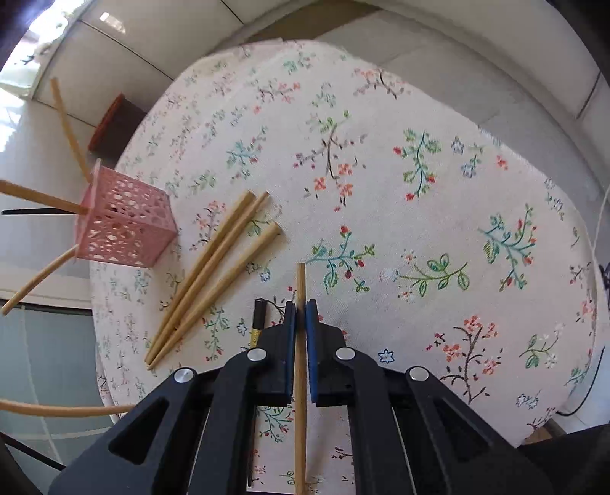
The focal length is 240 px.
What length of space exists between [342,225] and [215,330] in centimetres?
13.0

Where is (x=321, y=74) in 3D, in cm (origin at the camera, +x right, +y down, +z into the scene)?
(1.9, -17.1, 17.8)

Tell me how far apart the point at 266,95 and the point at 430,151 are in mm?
171

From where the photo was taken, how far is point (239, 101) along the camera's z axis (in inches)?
8.62

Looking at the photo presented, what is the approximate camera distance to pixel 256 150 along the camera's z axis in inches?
7.50

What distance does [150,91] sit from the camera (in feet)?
2.326

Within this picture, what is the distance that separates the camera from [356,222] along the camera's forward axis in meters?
0.143

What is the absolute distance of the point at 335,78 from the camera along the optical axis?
6.67 inches

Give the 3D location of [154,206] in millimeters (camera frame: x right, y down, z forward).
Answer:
(-154, -48, 211)

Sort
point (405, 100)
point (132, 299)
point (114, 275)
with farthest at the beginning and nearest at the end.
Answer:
1. point (114, 275)
2. point (132, 299)
3. point (405, 100)

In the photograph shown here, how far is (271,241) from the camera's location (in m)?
0.168

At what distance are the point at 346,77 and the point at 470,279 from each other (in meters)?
0.189

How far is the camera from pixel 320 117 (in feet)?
0.552

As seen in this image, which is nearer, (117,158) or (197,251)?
(197,251)

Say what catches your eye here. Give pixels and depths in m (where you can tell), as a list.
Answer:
- pink basket [122, 225]: 0.166 m
- flowered tablecloth [419, 229]: 0.126 m
- thinner chopstick [300, 343]

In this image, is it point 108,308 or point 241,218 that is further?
point 108,308

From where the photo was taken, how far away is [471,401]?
9.1 cm

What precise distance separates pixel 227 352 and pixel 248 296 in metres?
0.051
